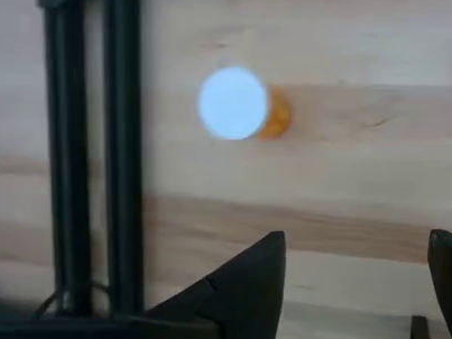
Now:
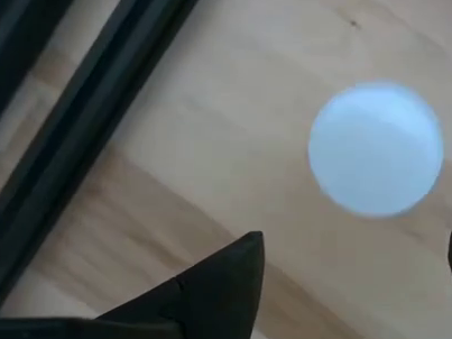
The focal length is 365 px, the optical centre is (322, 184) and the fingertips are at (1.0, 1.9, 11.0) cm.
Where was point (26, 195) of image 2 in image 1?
[118, 251]
